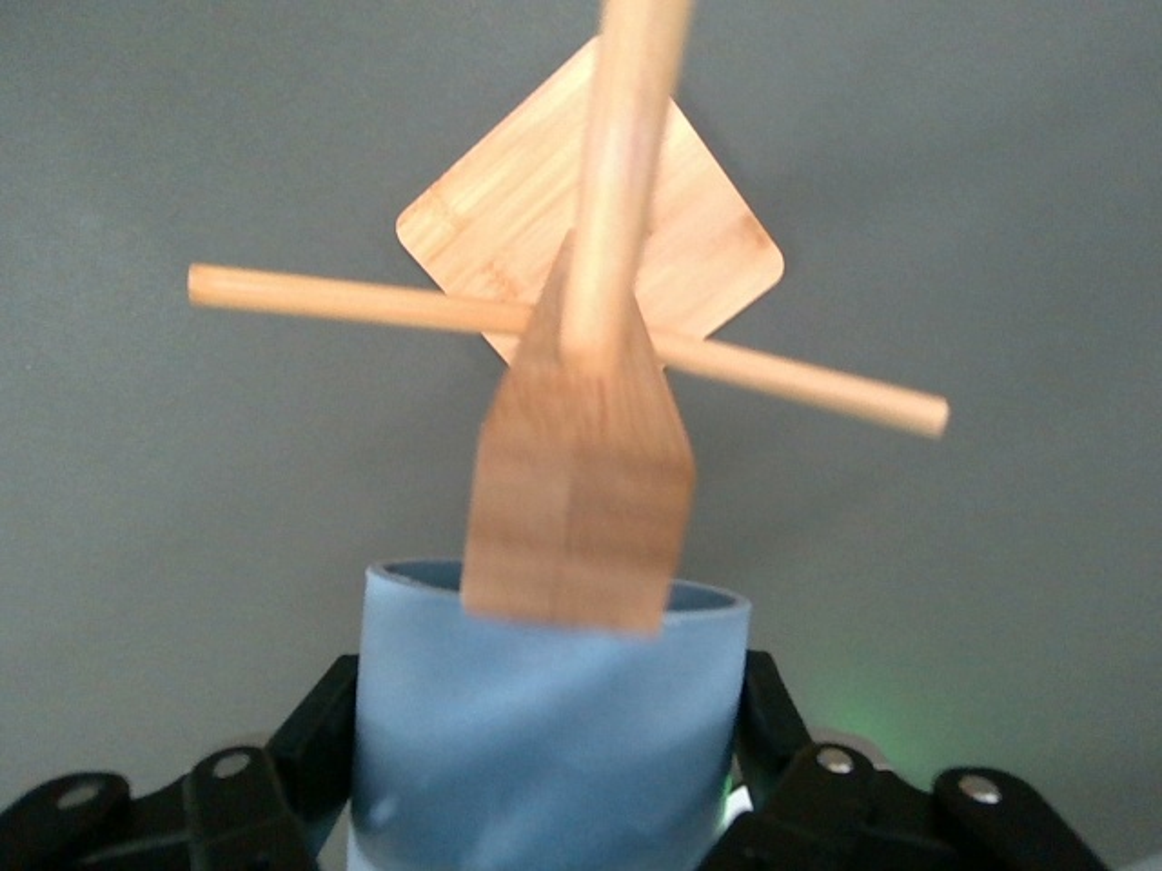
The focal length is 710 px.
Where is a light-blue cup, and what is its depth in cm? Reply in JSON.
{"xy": [521, 748], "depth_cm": 11.0}
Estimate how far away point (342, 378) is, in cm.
42.7
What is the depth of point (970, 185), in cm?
39.3
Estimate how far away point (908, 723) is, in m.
0.52
